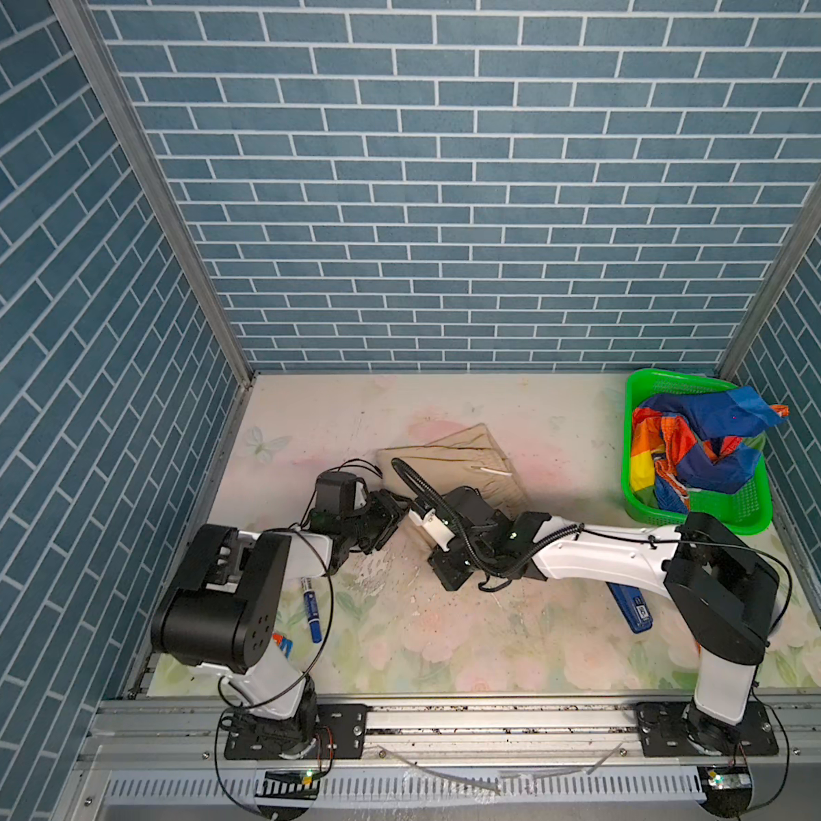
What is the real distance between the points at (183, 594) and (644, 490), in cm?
78.6
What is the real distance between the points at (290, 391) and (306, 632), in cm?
57.5
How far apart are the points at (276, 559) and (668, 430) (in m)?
0.766
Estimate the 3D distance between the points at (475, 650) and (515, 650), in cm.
6.7
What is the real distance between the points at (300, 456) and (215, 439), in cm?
23.2
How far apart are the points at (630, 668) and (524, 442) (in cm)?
48.1
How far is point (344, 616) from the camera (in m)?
0.867
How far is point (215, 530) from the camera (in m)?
0.518
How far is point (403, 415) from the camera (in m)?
1.154
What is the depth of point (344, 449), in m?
1.097
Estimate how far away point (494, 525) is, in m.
0.689
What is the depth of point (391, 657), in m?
0.823
